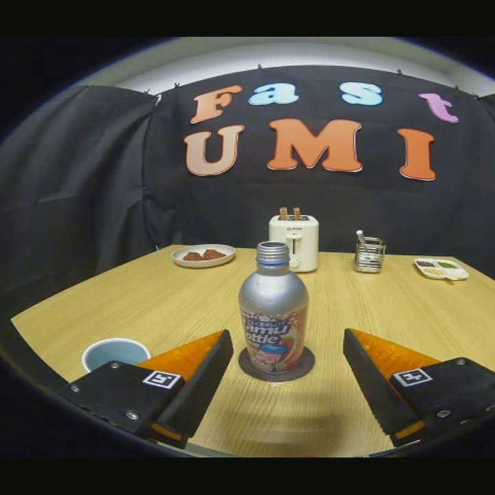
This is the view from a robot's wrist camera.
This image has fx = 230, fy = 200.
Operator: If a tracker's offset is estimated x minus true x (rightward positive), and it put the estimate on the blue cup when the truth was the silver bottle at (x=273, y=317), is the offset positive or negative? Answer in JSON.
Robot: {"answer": "negative"}
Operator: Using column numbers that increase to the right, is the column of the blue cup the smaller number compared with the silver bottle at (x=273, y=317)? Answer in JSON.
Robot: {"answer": "yes"}
